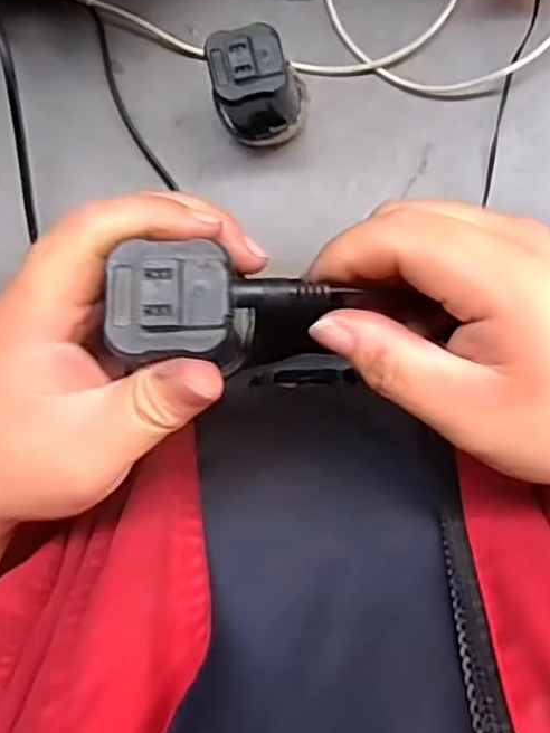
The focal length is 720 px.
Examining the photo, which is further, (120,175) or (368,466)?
(120,175)

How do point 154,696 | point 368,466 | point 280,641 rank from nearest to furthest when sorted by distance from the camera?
point 154,696
point 280,641
point 368,466

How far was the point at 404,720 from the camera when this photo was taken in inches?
9.13

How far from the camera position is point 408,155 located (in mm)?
420

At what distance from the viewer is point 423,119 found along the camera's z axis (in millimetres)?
416

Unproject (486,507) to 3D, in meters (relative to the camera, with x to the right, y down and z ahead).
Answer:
(0.089, 0.058, 0.299)

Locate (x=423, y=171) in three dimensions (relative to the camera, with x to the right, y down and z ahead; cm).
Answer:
(9.1, -12.0, 42.0)

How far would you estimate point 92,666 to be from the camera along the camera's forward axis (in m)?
0.245

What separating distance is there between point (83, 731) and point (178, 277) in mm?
131

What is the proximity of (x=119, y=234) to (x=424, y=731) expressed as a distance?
0.178m

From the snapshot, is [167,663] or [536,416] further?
[167,663]

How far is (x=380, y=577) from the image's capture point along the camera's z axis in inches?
11.21

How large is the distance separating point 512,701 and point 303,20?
1.230ft

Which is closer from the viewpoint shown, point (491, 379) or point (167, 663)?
point (491, 379)

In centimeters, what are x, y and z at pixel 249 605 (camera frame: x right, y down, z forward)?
(-0.7, 8.7, 28.3)

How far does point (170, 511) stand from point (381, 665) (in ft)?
0.352

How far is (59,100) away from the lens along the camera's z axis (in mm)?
440

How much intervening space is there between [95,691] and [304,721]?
0.064 m

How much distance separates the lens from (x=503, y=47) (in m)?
0.408

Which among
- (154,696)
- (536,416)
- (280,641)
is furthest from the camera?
(280,641)

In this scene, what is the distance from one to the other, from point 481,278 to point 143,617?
0.523 feet

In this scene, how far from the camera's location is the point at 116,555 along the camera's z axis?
0.281 metres

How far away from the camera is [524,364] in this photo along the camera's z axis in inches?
8.11
